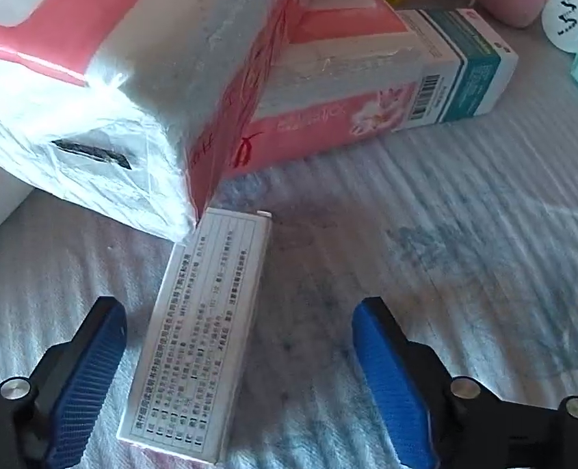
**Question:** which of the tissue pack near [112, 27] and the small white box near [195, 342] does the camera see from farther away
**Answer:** The small white box, it's more distant.

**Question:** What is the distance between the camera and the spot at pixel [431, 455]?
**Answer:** Approximately 6.8 centimeters.

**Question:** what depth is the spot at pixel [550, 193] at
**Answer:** Estimated at 16.1 centimeters.

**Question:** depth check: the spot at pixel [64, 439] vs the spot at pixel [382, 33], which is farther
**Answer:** the spot at pixel [382, 33]

